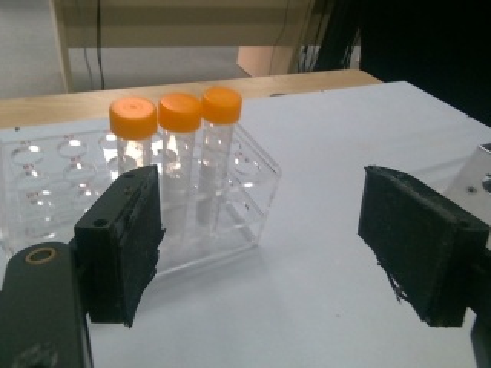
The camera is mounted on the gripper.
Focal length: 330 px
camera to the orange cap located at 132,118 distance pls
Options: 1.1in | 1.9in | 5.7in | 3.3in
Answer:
5.7in
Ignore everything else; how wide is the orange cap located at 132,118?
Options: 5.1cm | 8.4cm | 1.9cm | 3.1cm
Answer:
1.9cm
